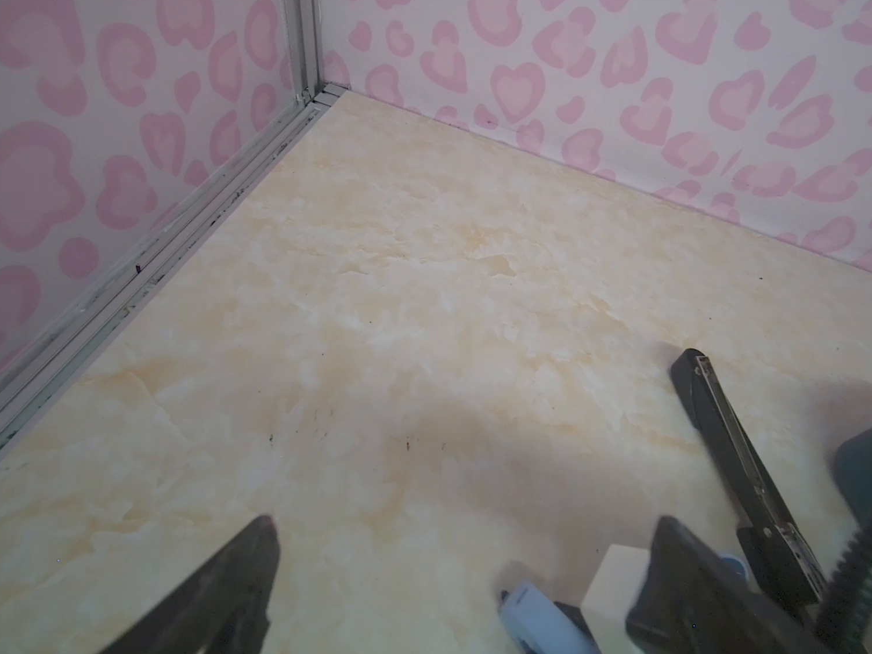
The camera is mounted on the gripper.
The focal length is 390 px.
What's the straight-line gap from fingertip to the long black stapler at (x=731, y=451) in millimeters? Just the number.

309

